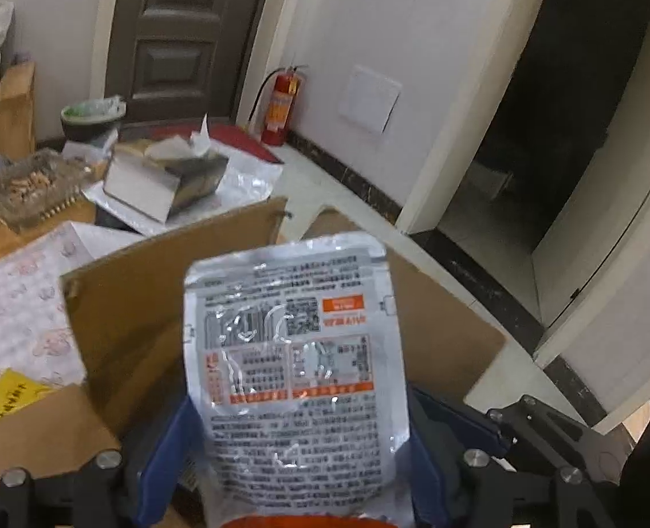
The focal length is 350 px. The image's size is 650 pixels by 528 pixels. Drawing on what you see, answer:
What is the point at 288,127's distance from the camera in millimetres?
2010

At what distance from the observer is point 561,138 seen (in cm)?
212.3

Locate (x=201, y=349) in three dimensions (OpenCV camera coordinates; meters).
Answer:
(-0.040, 0.027, 0.106)

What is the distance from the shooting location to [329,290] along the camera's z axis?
10.8 cm

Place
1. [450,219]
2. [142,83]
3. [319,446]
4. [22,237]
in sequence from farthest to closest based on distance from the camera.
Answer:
[450,219] > [142,83] > [22,237] > [319,446]

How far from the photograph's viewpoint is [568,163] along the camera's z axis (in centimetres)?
214.9

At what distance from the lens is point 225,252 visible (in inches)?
7.29

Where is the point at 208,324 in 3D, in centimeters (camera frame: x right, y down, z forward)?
(-3.8, 1.9, 10.9)

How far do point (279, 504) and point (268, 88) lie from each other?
2162mm

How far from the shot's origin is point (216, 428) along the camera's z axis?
9.6cm

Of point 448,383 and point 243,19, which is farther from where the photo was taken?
point 243,19

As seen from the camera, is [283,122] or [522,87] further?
[522,87]

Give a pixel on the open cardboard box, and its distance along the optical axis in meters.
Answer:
(145, 311), 0.160 meters

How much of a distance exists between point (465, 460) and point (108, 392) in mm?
186

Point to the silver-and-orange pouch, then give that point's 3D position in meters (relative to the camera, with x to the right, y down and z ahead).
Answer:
(299, 397), at (-0.007, 0.039, 0.096)

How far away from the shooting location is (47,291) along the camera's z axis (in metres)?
0.291

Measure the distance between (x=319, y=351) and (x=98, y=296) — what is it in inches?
3.99

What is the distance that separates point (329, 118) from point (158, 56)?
103.5 centimetres

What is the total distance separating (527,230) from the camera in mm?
2458
